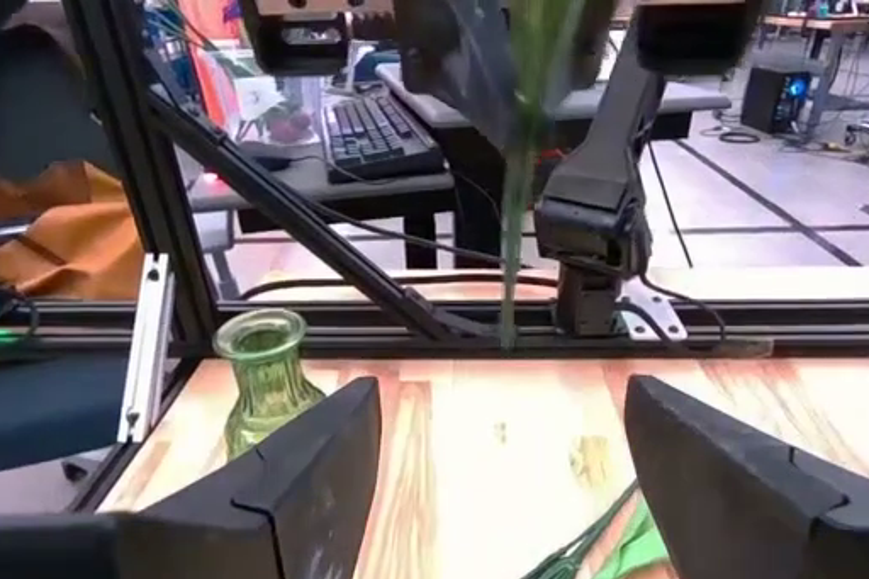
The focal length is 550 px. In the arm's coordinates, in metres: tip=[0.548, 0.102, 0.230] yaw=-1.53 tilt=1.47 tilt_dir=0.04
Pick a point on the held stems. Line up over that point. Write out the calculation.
Held stems: pixel (518, 162)
Going straight down, the gripper lands: below the picture
Gap right in the picture ≈ 0.008 m
Gap up in the picture ≈ 0.061 m
Picture right, in the arm's axes = (cos(yaw), sin(yaw)) = (cos(-1.53), sin(-1.53)) = (0.041, -0.999)
Picture up, in the arm's axes = (-sin(yaw), cos(yaw)) = (0.999, 0.041)
Move = gap right · picture right + gap up · picture up = 0.008 · (0.041, -0.999) + 0.061 · (0.999, 0.041) = (0.061, -0.005) m
Target = tip + move = (0.548, 0.102) + (0.061, -0.005) = (0.609, 0.097) m
Length of the move = √(0.061² + (-0.005)²) = 0.061 m
Lined up before the move (within 0.02 m)? 0.061 ≥ 0.02, so no
